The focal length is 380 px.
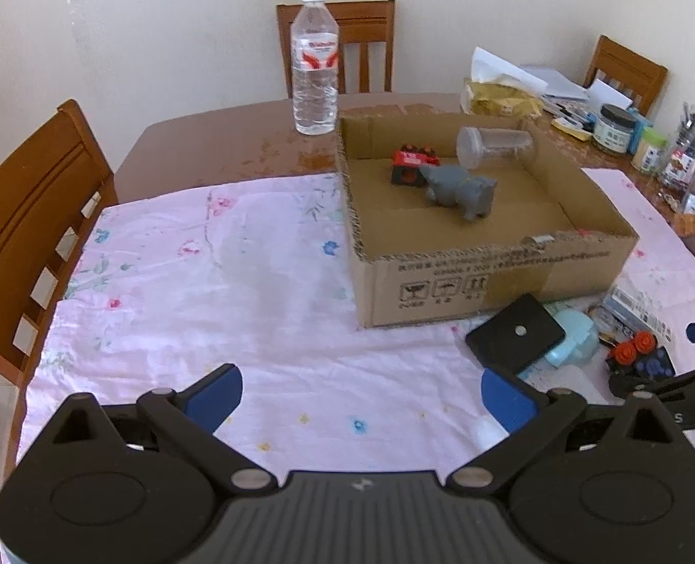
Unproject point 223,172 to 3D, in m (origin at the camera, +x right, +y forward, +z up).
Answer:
(-0.166, 0.469, 0.145)

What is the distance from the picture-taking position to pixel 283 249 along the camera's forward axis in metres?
0.357

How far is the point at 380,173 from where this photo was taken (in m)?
0.424

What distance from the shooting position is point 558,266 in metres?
0.264

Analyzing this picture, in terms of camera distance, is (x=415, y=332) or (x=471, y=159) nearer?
(x=415, y=332)

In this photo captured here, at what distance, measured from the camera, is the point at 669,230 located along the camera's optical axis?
0.377 metres

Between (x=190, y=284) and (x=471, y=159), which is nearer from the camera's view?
(x=190, y=284)

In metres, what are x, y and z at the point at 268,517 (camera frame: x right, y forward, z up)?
(-0.013, 0.049, -0.037)

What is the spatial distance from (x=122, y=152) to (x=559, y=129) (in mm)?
1454

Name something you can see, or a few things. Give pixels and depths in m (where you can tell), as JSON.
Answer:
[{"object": "water bottle", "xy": [313, 66]}, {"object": "grey toy", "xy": [460, 189], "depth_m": 0.335}, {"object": "open cardboard box", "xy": [497, 283], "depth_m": 0.270}, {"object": "clear jar", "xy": [495, 143]}, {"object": "pink floral cloth", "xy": [205, 294], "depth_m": 0.318}]

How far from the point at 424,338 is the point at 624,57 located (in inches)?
58.93

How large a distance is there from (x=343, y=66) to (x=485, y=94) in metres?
0.762

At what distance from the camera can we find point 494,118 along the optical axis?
1.372 feet

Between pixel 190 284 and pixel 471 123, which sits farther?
pixel 471 123

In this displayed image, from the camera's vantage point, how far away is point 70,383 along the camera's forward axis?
251 millimetres

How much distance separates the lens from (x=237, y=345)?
11.14 inches

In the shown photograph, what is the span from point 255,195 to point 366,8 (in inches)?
38.84

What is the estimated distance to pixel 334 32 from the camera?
43.3cm
